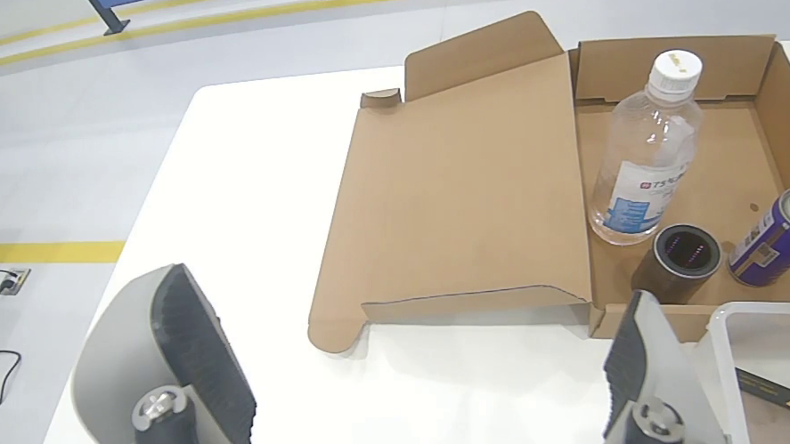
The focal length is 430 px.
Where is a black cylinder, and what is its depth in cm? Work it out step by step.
Location: (683, 258)
Edge pixels: (649, 250), (704, 283)
Size in pixels = sqrt((704 - 649)^2 + (283 - 250)^2) = 64 px
True size ≈ 4.7 cm
Depth = focal length * true size / size in pixels = 430 * 4.7 / 64 = 31.6 cm
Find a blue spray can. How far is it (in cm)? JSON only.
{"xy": [782, 230], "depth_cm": 31.2}
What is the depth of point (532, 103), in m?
0.455
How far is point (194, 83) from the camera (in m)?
2.087
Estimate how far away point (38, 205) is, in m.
1.845
